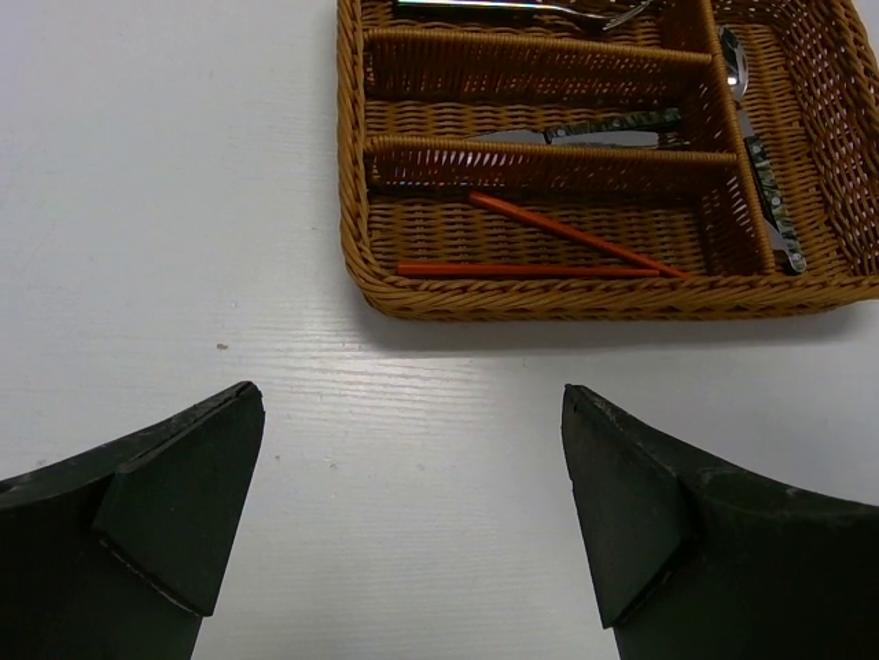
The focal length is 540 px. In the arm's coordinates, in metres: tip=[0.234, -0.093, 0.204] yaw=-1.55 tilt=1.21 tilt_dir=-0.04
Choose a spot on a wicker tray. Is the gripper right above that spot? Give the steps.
Wicker tray: pixel (422, 85)
Spot straight below the gripper: (374, 461)
Offset right in the image ≈ 0.024 m
Offset up in the image ≈ 0.270 m
Image right, in the arm's axes = (cos(yaw), sin(yaw)) = (cos(-1.55), sin(-1.55)) = (0.021, -1.000)
Image up, in the arm's axes = (-sin(yaw), cos(yaw)) = (1.000, 0.021)
Move = offset right · image right + offset up · image up = 0.024 · (0.021, -1.000) + 0.270 · (1.000, 0.021) = (0.271, -0.018) m
Goal = tip + move = (0.234, -0.093) + (0.271, -0.018) = (0.505, -0.111) m
Distance to move = √(0.271² + (-0.018)²) = 0.272 m
Lined up (within 0.02 m)? 0.272 ≥ 0.02, so no
